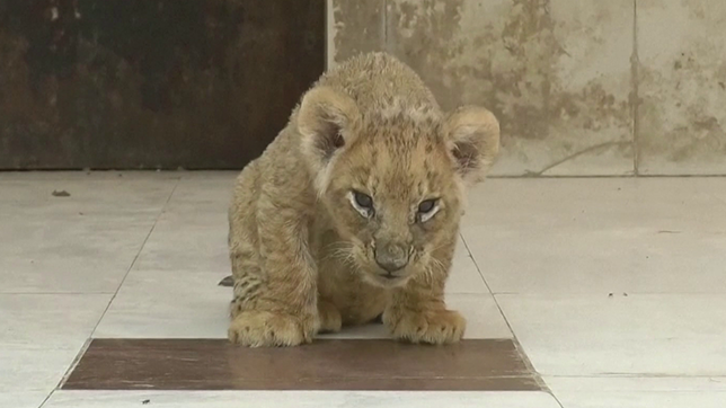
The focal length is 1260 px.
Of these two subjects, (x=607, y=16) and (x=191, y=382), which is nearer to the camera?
(x=191, y=382)

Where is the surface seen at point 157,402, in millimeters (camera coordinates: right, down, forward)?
(-588, 569, 3601)

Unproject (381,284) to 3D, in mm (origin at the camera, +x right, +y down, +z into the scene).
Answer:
(57, 250, 3919)

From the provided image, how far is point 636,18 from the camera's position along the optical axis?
8.44 meters

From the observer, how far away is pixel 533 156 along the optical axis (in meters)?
8.53

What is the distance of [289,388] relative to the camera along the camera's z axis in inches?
147

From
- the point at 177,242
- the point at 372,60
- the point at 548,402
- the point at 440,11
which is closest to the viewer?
the point at 548,402

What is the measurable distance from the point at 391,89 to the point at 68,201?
3853 mm

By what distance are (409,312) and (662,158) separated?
4.69 meters

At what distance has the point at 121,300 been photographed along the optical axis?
4.98m

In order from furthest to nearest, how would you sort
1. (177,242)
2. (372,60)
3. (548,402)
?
(177,242) → (372,60) → (548,402)

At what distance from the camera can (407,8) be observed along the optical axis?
8342 millimetres

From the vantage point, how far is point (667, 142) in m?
8.56

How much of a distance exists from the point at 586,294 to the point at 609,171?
3.62m

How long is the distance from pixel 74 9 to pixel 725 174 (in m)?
4.65

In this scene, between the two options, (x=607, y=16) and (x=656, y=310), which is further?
(x=607, y=16)

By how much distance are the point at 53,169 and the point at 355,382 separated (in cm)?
571

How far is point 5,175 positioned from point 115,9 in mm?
1405

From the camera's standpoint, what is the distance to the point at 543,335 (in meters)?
4.45

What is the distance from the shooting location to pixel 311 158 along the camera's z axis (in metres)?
4.06

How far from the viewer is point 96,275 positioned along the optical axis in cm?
546

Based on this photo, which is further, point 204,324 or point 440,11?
point 440,11

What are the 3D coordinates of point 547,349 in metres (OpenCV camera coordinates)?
(0.62, 0.49, 4.25)
